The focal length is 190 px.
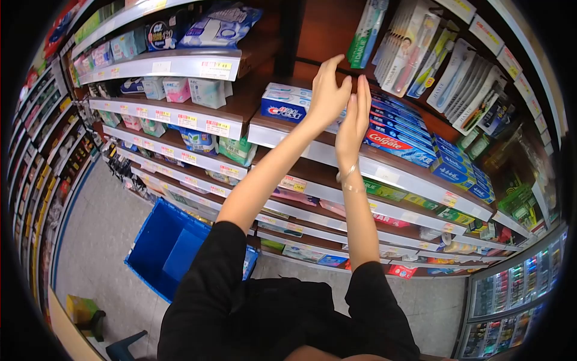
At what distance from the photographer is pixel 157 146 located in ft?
1.77

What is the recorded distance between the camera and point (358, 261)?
349mm

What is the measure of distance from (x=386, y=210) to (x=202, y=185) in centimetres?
67.3

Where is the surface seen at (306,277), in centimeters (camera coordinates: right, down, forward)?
(12.9, 81.7, 136.9)

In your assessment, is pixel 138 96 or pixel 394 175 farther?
pixel 138 96

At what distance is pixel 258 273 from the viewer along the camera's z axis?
50.10 inches

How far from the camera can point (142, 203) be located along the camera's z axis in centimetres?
145.8

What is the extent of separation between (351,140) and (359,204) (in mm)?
129

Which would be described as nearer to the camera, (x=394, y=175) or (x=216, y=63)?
(x=216, y=63)

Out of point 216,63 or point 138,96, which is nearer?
point 216,63

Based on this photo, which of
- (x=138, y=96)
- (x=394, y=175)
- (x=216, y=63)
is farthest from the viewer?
(x=138, y=96)

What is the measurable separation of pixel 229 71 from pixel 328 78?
16.4 centimetres

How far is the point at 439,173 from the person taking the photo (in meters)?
0.37

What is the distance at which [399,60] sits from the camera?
257 millimetres

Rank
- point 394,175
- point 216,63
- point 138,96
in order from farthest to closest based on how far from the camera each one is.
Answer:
1. point 138,96
2. point 394,175
3. point 216,63

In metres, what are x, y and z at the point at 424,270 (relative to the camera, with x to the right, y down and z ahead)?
(1.203, 0.829, 1.183)

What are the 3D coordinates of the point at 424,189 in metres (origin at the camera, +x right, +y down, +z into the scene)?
(0.340, 0.027, 0.380)

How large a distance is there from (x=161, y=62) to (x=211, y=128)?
0.21m

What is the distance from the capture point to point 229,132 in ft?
1.29

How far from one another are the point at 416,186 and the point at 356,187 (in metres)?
0.20

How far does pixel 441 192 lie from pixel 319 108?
40.4 cm

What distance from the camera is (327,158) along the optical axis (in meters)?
0.38

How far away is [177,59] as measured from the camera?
26.2 centimetres
